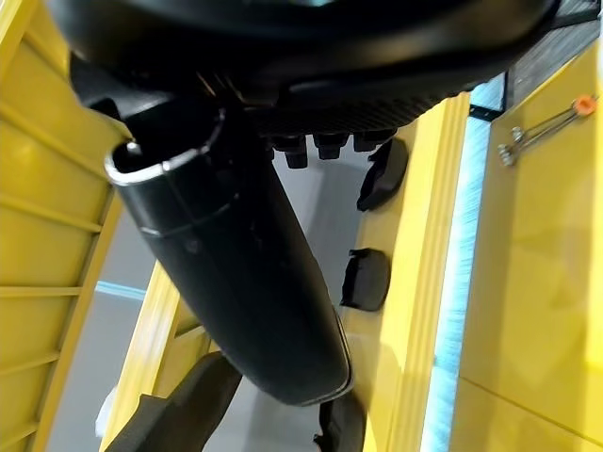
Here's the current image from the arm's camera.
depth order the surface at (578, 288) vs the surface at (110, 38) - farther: the surface at (578, 288)
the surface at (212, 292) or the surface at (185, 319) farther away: the surface at (185, 319)
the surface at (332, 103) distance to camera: 6 centimetres
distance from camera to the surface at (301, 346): 7 centimetres
